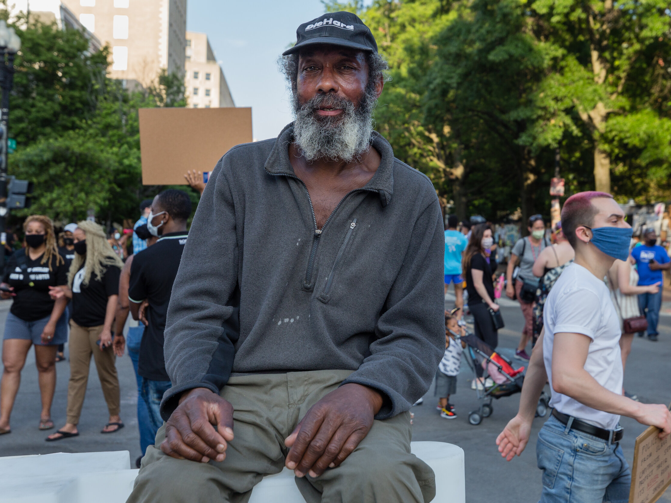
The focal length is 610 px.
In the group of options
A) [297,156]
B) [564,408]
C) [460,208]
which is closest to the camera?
[297,156]

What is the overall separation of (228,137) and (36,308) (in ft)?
8.62

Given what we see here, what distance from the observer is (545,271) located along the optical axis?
6.92 metres

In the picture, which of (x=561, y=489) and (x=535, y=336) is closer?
(x=561, y=489)

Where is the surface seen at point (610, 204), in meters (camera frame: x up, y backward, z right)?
(0.22, -2.82, 1.28)

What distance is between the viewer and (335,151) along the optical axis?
2.05 m

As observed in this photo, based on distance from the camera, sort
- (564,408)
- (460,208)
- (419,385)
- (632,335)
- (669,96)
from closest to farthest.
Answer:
(419,385) → (564,408) → (632,335) → (669,96) → (460,208)

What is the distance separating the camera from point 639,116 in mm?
17792

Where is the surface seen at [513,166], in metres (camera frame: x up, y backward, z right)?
(4.04, -29.00, 8.47)

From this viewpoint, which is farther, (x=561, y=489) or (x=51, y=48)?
(x=51, y=48)

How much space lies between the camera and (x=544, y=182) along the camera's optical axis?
2789cm

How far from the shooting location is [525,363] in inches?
248

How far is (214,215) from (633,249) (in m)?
11.0

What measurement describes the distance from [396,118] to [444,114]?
5217 millimetres

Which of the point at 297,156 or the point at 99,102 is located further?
the point at 99,102

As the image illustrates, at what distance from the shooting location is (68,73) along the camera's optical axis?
107 ft

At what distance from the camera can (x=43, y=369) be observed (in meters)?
6.05

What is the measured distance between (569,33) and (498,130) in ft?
15.5

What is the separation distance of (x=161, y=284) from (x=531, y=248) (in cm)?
622

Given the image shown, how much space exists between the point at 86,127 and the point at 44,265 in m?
27.4

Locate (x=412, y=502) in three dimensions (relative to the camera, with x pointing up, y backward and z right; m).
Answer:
(-0.62, -1.50, 0.19)

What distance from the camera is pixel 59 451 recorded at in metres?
5.40

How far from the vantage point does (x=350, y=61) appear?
2.04 metres
